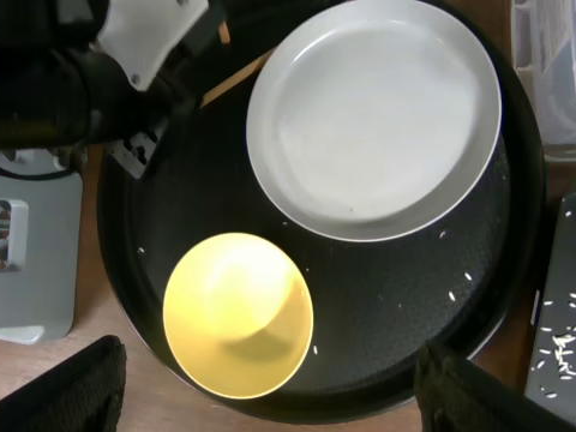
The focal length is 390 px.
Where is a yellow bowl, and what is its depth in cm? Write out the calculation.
Pixel: (238, 299)
Opposite edges: (181, 258), (294, 371)
Apparent size = √((294 - 181)² + (371 - 258)²) = 160 px
Actual size ≈ 12.0 cm
Distance from the camera = focal length · actual size / apparent size = 390 · 12.0 / 160 = 29.2 cm
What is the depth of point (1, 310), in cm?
32.7
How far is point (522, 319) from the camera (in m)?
0.270
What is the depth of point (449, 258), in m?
0.284
